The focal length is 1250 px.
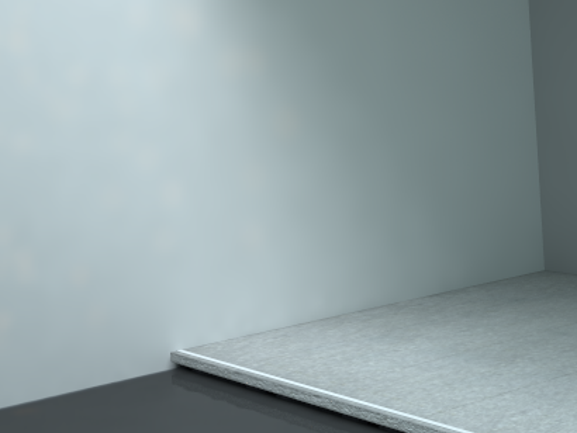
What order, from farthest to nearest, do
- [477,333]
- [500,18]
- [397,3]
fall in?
1. [500,18]
2. [397,3]
3. [477,333]

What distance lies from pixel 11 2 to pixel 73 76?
339 millimetres

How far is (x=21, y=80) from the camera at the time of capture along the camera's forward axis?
13.6ft

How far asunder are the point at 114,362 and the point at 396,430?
3.89 ft

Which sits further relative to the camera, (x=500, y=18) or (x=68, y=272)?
(x=500, y=18)

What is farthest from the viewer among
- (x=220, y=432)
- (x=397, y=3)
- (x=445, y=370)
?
(x=397, y=3)

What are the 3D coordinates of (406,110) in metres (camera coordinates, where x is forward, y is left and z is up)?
(5.20, -0.49, 0.44)

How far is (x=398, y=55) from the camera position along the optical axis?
203 inches

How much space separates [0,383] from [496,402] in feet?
5.29

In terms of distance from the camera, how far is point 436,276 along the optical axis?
537 centimetres

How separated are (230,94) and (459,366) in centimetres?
131

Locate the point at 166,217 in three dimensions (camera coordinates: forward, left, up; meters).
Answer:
(4.52, 0.44, 0.00)

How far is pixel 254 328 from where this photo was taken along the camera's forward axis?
4.80m

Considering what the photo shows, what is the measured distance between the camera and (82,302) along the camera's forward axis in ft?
14.2

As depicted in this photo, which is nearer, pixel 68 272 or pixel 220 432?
pixel 220 432

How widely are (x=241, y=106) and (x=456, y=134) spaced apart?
1143 millimetres

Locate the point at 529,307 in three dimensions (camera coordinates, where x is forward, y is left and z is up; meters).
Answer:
(5.00, -0.94, -0.35)

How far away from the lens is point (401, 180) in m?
5.21

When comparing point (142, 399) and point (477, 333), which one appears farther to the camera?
point (477, 333)

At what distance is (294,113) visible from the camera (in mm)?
4850

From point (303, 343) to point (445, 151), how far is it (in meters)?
1.23

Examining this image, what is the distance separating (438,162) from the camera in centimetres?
534

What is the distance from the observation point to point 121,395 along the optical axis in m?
4.25
